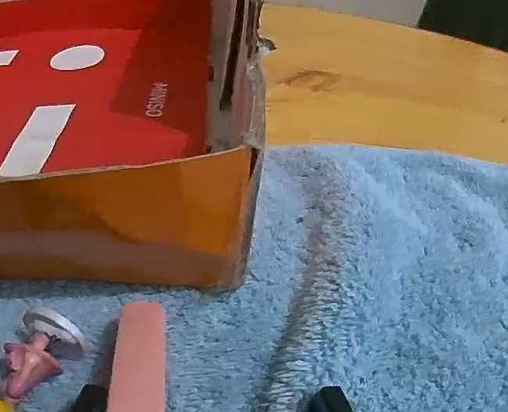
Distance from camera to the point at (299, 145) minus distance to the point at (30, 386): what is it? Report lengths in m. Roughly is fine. about 0.11 m
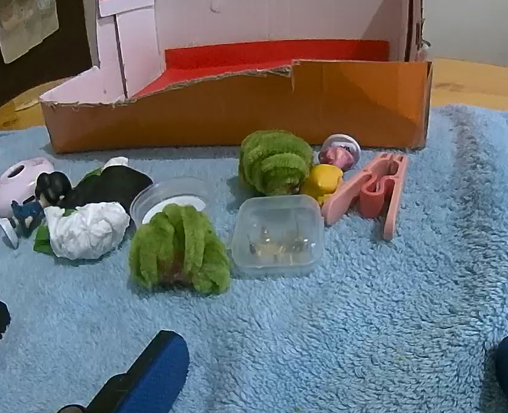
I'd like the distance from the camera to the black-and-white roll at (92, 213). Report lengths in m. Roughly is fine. about 0.16 m
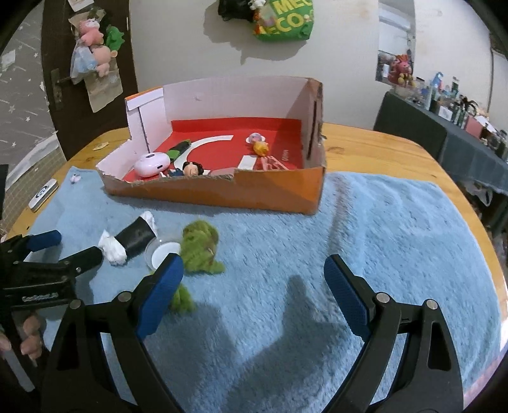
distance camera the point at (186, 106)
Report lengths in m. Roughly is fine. about 0.33 m
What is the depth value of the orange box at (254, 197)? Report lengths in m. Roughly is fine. about 0.18 m
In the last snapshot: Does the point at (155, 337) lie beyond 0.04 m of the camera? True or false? true
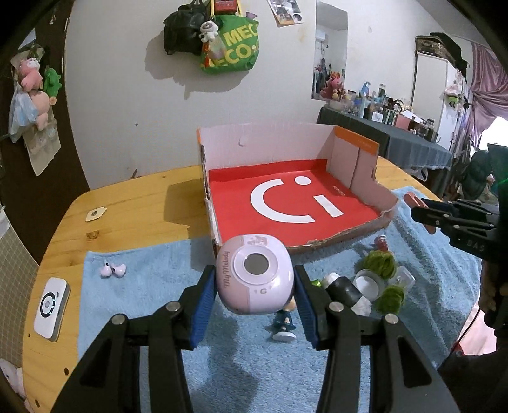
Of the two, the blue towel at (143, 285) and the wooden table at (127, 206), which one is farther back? the wooden table
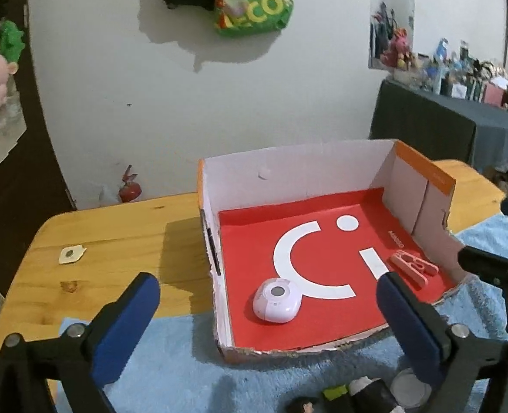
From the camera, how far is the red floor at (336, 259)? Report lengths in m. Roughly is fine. about 0.31 m
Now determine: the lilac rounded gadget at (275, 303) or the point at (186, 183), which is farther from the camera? the point at (186, 183)
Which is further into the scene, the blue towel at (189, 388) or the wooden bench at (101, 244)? the wooden bench
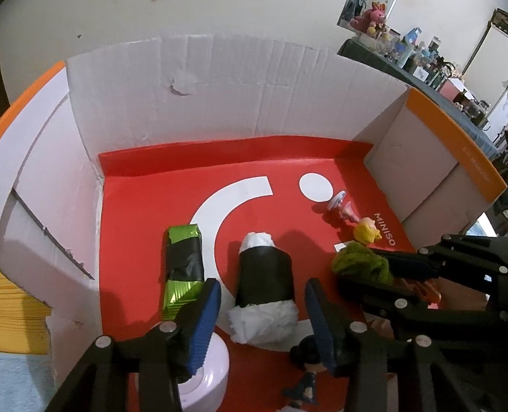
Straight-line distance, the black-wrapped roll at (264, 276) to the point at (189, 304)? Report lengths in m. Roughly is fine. about 0.05 m
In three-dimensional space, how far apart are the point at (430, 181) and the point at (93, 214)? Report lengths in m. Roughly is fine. about 0.27 m
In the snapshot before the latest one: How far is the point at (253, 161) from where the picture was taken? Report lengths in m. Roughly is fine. about 0.33 m
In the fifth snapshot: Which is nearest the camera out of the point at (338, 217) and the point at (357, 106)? the point at (338, 217)
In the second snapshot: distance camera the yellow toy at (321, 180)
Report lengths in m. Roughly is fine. about 0.16 m
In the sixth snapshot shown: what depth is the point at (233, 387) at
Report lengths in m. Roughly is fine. about 0.09 m
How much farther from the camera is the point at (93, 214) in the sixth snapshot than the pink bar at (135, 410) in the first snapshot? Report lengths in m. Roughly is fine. 0.03 m
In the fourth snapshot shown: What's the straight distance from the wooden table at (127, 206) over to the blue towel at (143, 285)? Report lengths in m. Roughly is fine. about 0.20 m
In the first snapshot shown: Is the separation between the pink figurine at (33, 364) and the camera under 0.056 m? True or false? false
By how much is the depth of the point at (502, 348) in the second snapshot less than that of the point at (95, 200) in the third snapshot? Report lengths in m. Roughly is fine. 0.13 m
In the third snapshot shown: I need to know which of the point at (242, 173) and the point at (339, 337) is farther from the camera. the point at (242, 173)
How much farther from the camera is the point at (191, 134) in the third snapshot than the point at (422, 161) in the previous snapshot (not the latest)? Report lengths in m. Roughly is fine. 0.06 m
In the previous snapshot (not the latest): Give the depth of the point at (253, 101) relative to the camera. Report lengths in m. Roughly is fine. about 1.22 m
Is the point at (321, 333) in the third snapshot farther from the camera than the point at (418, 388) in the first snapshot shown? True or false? false
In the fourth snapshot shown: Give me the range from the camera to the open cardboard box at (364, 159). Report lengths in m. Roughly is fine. about 0.30 m
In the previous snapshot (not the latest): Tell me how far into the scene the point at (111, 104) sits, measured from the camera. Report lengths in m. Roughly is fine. about 1.11 m
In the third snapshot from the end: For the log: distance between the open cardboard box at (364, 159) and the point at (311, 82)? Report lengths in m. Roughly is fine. about 1.21 m
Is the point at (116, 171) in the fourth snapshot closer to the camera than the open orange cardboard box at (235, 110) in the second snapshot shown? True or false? false
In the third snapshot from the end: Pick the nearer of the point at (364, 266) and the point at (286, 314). the point at (286, 314)
